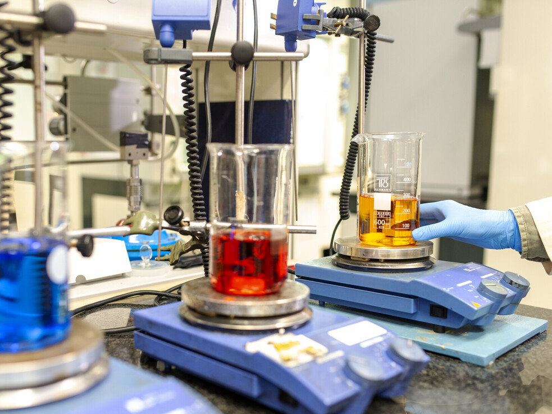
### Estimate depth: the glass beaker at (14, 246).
608 mm.

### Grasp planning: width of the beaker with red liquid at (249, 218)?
74 mm.

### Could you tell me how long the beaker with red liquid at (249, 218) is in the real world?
143 mm.

